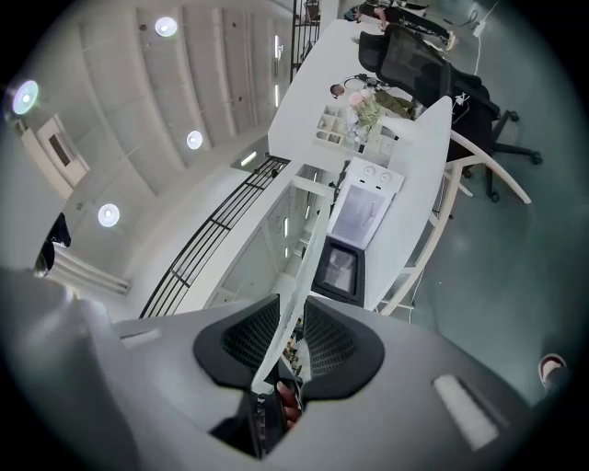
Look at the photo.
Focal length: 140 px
How far away from the viewer does pixel (x=281, y=165) sit? -> about 4.26 m
camera to pixel (x=183, y=164) distance pls -> about 2.94 m
What's the length of the vector from pixel (x=264, y=312) to pixel (x=183, y=244)? -> about 3.50 m
depth of pixel (x=341, y=340) -> about 0.07 m
Pixel (x=183, y=244) and pixel (x=286, y=149): which one is nearer to the camera? -> pixel (x=183, y=244)
